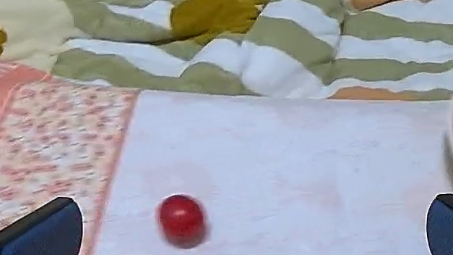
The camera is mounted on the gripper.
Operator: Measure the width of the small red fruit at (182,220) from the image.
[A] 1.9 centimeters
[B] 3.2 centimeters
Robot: [B]
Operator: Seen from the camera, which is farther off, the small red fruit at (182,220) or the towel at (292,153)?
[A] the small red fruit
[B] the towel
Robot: [B]
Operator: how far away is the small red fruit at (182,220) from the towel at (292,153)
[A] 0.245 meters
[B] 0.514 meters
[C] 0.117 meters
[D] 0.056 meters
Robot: [C]
